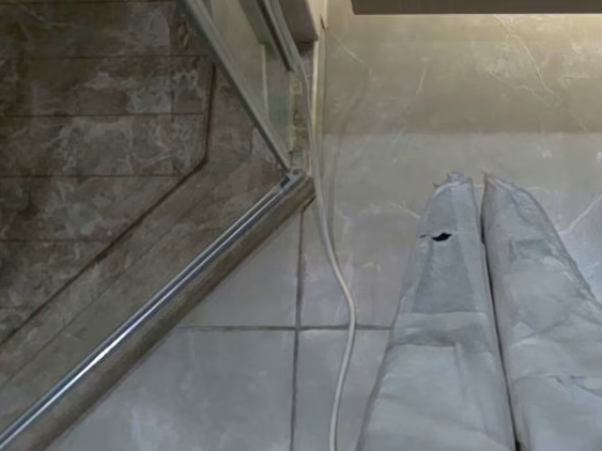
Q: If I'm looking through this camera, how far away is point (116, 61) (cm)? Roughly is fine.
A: Somewhere near 93 cm.
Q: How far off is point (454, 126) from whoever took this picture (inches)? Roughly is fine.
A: I'd say 34 in.
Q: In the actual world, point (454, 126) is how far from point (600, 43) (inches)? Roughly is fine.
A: It comes to 9 in.
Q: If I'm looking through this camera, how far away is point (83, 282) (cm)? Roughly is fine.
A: The depth is 85 cm.
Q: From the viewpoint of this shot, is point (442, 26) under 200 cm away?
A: yes
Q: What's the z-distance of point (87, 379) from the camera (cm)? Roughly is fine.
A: Roughly 81 cm.
